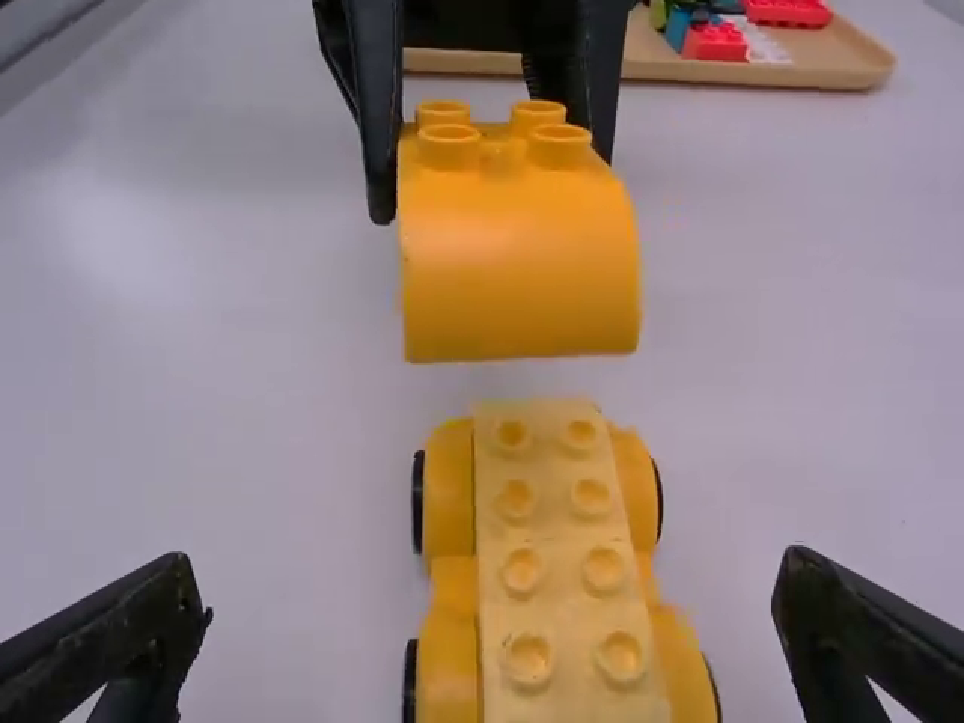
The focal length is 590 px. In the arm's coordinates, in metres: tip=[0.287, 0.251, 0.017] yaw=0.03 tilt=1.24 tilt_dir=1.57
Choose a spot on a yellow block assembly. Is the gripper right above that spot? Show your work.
Yellow block assembly: at (517, 226)
Going straight down, the gripper lands at: (482, 628)
Gap right in the image ~ 0.002 m
Gap up in the image ~ 0.025 m
Image right, in the arm's axes = (cos(yaw), sin(yaw)) = (cos(0.03), sin(0.03)) = (1.000, 0.030)
Image up, in the arm's axes = (-sin(yaw), cos(yaw)) = (-0.030, 1.000)
Move = gap right * image right + gap up * image up = 0.002 * (1.000, 0.030) + 0.025 * (-0.030, 1.000) = (0.001, 0.025) m
Target = tip + move = (0.287, 0.251) + (0.001, 0.025) = (0.288, 0.276) m
Distance to move = sqrt(0.001**2 + 0.025**2) = 0.025 m
Lined up (within 0.02 m)? 0.025 >= 0.02, so no
